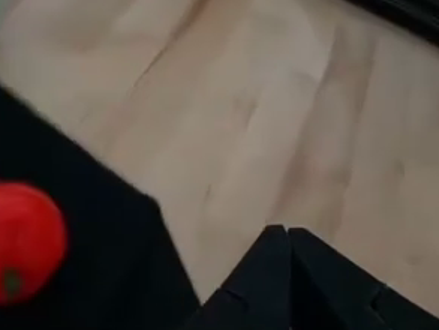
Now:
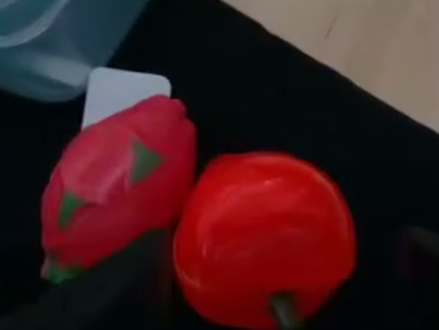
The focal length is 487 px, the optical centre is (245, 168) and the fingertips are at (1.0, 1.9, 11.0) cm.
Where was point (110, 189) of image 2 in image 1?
out of view
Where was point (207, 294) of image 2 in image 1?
out of view
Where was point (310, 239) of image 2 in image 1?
[33, 237]
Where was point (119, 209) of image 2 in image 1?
out of view
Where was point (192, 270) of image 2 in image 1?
out of view
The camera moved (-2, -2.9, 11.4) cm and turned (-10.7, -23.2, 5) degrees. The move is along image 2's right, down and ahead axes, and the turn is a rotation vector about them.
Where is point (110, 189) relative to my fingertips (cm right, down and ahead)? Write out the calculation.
Match in image 1: out of view, so can't triangulate
Depth by eye ~ 15.5 cm
Right of the camera = (x - centre x) * depth / focal length = (110 - 245) * 15.5 / 487 = -4.3 cm
Down from the camera = (y - centre y) * depth / focal length = (189 - 168) * 15.5 / 487 = 0.7 cm
Offset = (right, down, depth) - fingertips = (-4.3, 0.7, 15.5) - (1.0, 1.9, 11.0) = (-5.3, -1.2, 4.5) cm
Would closing now pinch that exact spot? no
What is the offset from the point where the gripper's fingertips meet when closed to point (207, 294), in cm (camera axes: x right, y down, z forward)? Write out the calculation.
Match in image 1: out of view, so can't triangulate
Depth by eye ~ 14.6 cm
Right of the camera = (x - centre x) * depth / focal length = (207 - 245) * 14.6 / 487 = -1.1 cm
Down from the camera = (y - centre y) * depth / focal length = (294 - 168) * 14.6 / 487 = 3.8 cm
Offset = (right, down, depth) - fingertips = (-1.1, 3.8, 14.6) - (1.0, 1.9, 11.0) = (-2.1, 1.9, 3.6) cm
Would closing now pinch that exact spot? no
